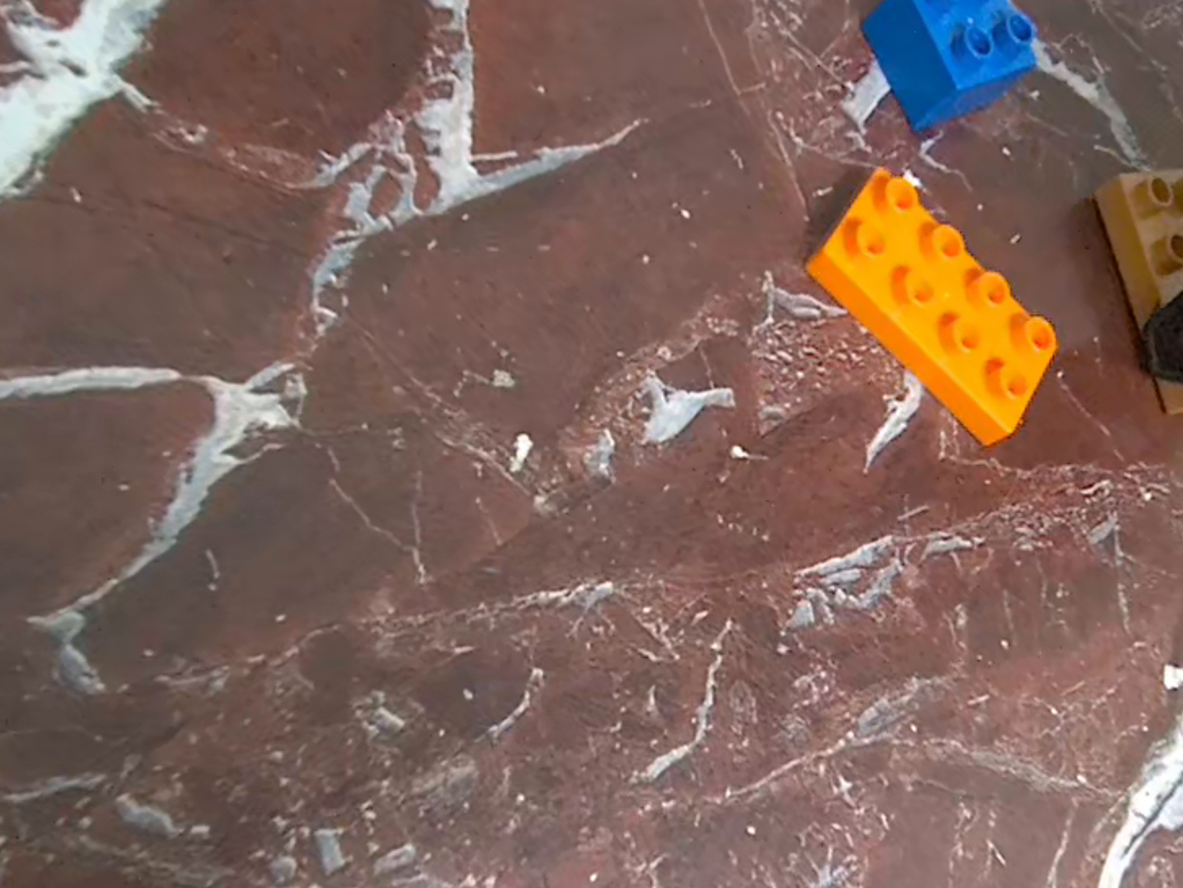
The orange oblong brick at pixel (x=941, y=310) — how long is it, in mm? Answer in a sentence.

In the real world, the longest dimension of the orange oblong brick at pixel (x=941, y=310) is about 63 mm.

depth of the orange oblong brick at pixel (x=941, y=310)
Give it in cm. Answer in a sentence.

The orange oblong brick at pixel (x=941, y=310) sits 27.0 cm from the camera.

